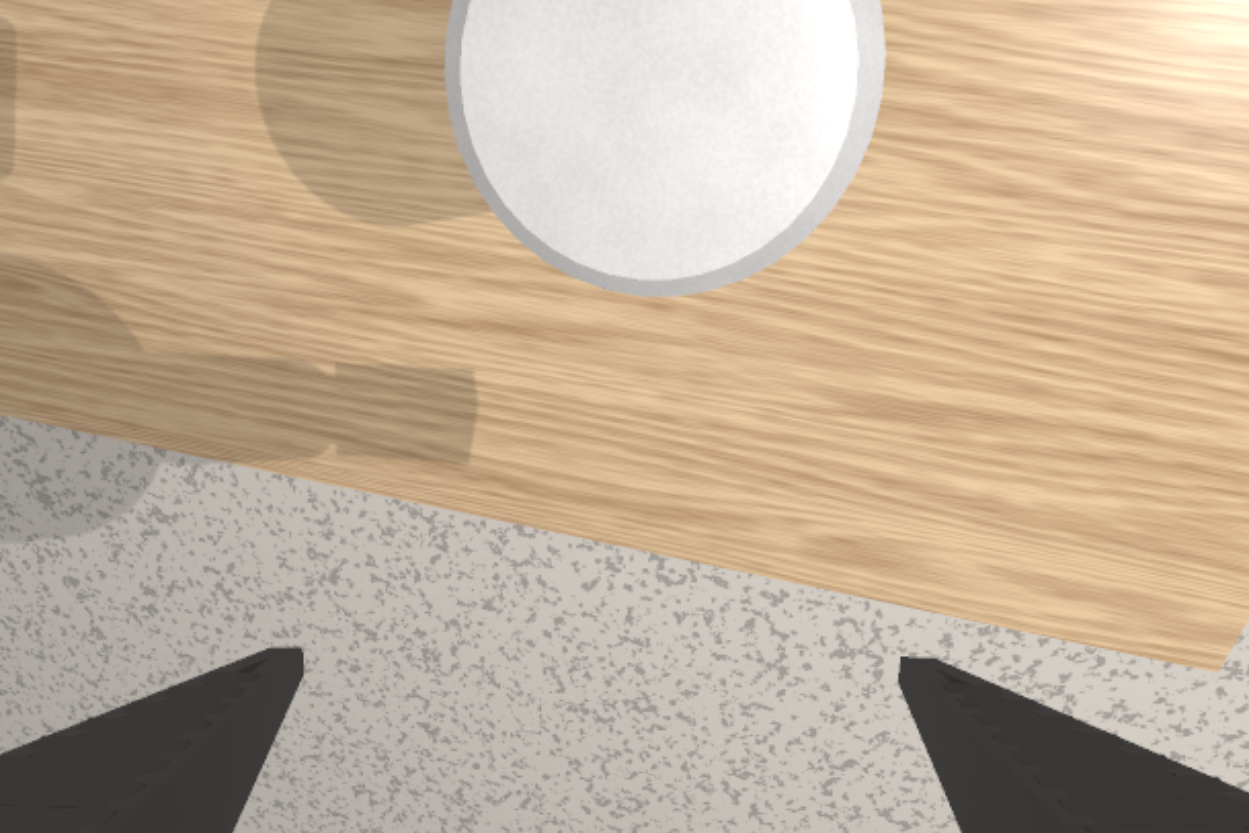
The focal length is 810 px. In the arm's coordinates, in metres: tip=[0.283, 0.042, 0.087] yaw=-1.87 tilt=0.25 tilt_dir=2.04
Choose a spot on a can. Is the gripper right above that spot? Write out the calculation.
Can: at (663, 81)
Where the gripper would land: (695, 315)
Gap right in the picture ≈ 0.001 m
Gap up in the picture ≈ 0.077 m
Picture right, in the arm's axes = (cos(yaw), sin(yaw)) = (cos(-1.87), sin(-1.87)) = (-0.295, -0.956)
Picture up, in the arm's axes = (-sin(yaw), cos(yaw)) = (0.956, -0.295)
Move = gap right · picture right + gap up · picture up = 0.001 · (-0.295, -0.956) + 0.077 · (0.956, -0.295) = (0.073, -0.024) m
Goal = tip + move = (0.283, 0.042) + (0.073, -0.024) = (0.356, 0.018) m
Length of the move = √(0.073² + (-0.024)²) = 0.077 m
Lined up (within 0.02 m)? 0.077 ≥ 0.02, so no
